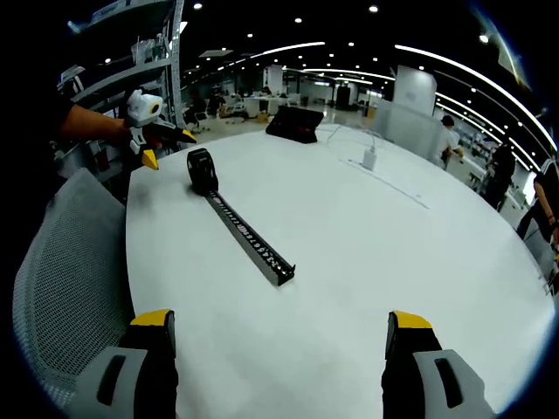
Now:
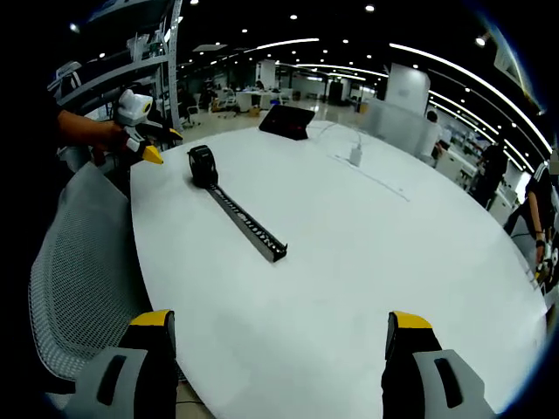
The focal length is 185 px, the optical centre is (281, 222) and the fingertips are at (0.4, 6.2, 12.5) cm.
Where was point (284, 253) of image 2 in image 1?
[290, 275]
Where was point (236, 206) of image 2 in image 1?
[236, 217]
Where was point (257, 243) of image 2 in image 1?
[259, 262]
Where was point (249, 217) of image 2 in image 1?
[251, 231]
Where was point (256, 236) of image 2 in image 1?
[258, 254]
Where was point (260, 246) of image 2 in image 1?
[263, 266]
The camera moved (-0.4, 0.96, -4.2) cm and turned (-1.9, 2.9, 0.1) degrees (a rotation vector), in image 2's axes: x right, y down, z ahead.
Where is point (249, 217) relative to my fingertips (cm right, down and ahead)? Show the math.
Match in image 1: (251, 231)
Lens distortion: small
Corrected for the turn = (251, 231) rotated by (1.9, -2.9, -0.1) degrees = (241, 225)
Disparity in x = 241 − 249 = -8 px, too small to triangulate
Depth ≈ 30.4 cm
Right of the camera ≈ -5.4 cm
Down from the camera ≈ -0.7 cm
From the fingertips = (right, down, depth) − fingertips = (-5.4, -0.7, 30.4) − (0.4, 6.2, 12.5) = (-5.8, -6.9, 17.9) cm
Would closing now pinch that exact spot? no
